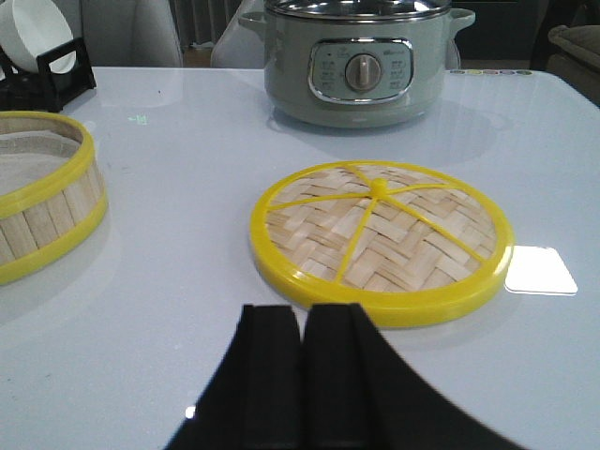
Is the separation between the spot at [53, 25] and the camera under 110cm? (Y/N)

Y

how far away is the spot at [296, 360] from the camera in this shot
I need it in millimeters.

91

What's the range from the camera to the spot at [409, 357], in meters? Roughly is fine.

0.30

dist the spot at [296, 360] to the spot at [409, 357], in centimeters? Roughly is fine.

23

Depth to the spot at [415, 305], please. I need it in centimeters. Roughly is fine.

31

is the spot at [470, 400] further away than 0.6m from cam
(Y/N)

N

